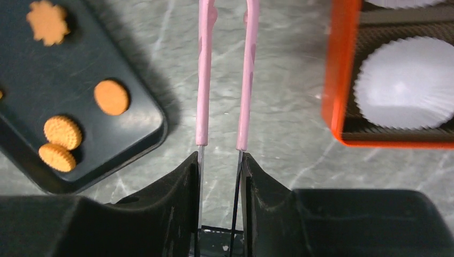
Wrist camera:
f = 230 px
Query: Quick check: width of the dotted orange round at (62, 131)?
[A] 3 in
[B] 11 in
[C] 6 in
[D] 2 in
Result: D
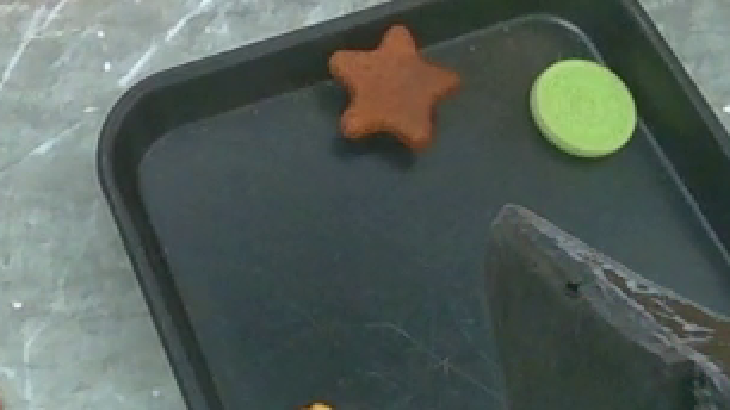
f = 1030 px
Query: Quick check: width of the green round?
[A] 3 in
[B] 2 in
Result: B
